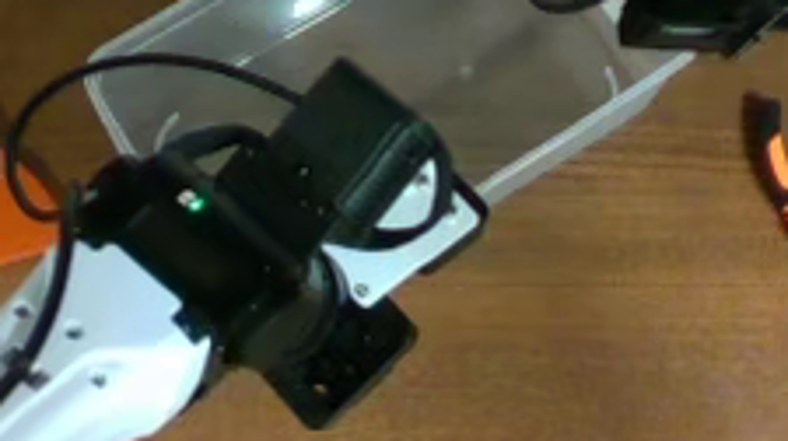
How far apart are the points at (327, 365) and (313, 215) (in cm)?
13.3
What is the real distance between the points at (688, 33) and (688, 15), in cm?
1.0
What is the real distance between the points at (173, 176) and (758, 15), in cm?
33.8
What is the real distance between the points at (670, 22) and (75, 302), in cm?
35.3
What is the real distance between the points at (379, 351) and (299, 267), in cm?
16.0
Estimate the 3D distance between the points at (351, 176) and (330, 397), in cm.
14.6
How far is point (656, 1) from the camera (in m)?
0.755
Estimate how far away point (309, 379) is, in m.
0.718
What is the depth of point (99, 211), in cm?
54.7
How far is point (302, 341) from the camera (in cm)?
67.6
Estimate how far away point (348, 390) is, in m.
0.713
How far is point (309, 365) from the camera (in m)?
0.719
